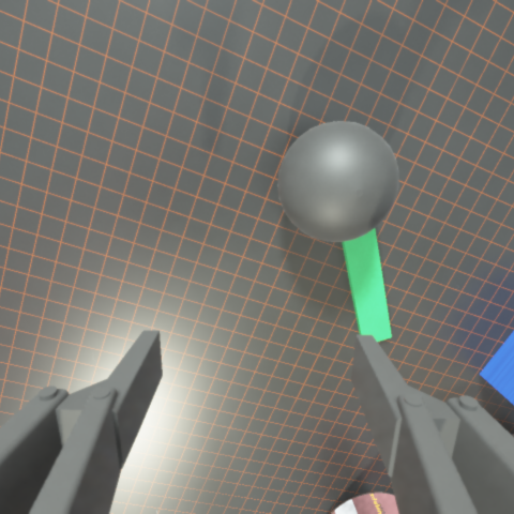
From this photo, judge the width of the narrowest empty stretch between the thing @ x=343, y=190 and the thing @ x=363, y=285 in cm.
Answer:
1.2 cm
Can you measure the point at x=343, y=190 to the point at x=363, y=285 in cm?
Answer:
9.3 cm
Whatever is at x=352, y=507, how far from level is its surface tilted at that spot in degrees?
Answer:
90°
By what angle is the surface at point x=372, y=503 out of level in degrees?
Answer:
90°
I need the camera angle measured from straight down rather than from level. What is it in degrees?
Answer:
21°
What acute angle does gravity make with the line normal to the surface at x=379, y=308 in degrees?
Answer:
0°
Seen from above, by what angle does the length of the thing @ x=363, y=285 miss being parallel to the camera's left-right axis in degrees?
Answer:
75°
